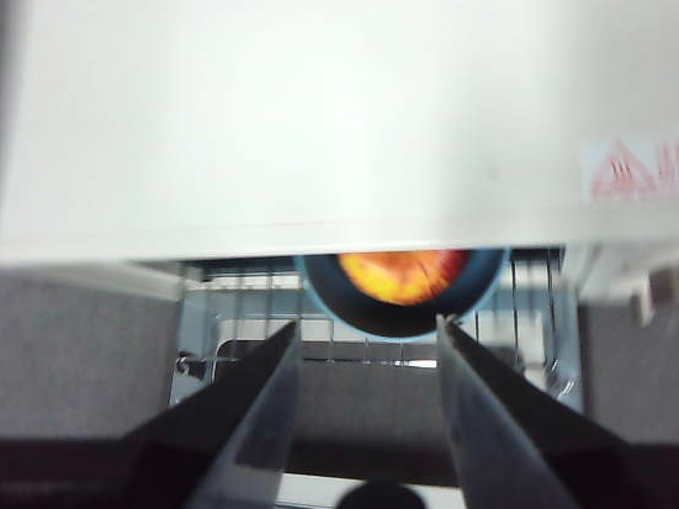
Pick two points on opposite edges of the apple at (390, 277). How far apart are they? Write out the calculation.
Physical size ≈ 5.6 cm
Edges: (349, 277), (454, 277)
Size in the image = 454 - 349 = 105 px
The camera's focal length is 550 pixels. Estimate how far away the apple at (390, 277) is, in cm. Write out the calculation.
Depth = focal length * physical size / size in the image = 550 * 5.6 / 105 = 29.3 cm
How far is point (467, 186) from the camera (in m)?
0.221
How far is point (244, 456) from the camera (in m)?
0.087
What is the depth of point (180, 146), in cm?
26.6
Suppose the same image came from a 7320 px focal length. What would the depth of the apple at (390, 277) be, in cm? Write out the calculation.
Depth = focal length * physical size / size in the image = 7320 * 5.6 / 105 = 390.4 cm
